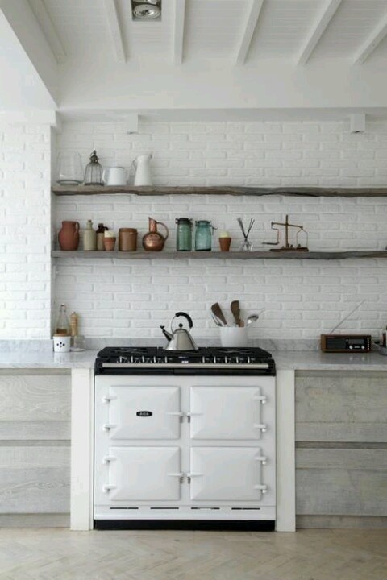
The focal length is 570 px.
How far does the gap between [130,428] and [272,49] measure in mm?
2496

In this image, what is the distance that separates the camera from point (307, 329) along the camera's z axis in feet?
13.1

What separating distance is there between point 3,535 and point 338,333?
8.08 ft

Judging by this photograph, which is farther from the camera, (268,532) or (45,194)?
(45,194)

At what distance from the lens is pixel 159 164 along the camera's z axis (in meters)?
4.00

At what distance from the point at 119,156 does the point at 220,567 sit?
2.69 metres

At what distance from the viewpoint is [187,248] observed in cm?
384

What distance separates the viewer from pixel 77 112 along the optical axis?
380cm

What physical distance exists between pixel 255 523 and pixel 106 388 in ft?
3.70

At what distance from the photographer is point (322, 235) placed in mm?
4004

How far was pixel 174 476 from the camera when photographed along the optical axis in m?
3.14

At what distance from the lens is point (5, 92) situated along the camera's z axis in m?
3.51

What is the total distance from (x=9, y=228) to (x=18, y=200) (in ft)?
0.66

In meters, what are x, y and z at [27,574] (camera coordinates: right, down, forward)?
(-0.78, 1.35, 2.68)

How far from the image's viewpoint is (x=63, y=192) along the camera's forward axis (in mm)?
3891

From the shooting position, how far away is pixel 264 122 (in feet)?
13.1

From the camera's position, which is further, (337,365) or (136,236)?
(136,236)

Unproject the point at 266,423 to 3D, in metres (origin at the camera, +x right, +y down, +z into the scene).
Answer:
(0.41, 0.75, 3.20)

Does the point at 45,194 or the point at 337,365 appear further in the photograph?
the point at 45,194

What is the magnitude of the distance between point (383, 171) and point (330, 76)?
0.76 meters

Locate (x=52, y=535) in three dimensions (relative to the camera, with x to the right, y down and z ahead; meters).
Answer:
(-0.78, 1.35, 3.13)
